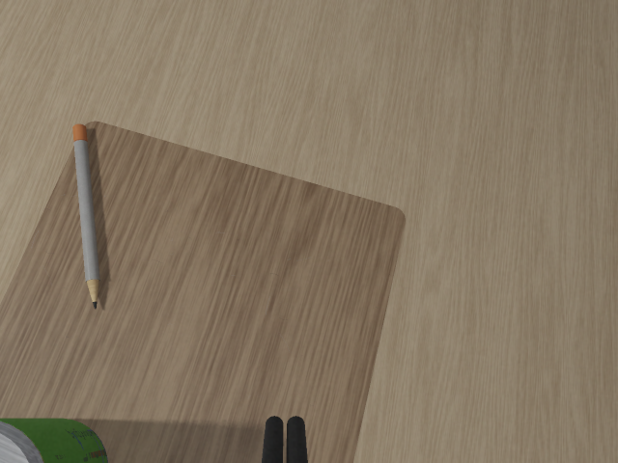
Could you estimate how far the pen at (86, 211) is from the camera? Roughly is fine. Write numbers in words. three hundred ninety millimetres
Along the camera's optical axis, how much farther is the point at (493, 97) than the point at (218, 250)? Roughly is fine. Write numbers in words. sixty-nine millimetres
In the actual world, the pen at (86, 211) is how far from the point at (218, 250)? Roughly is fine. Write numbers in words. ninety-six millimetres
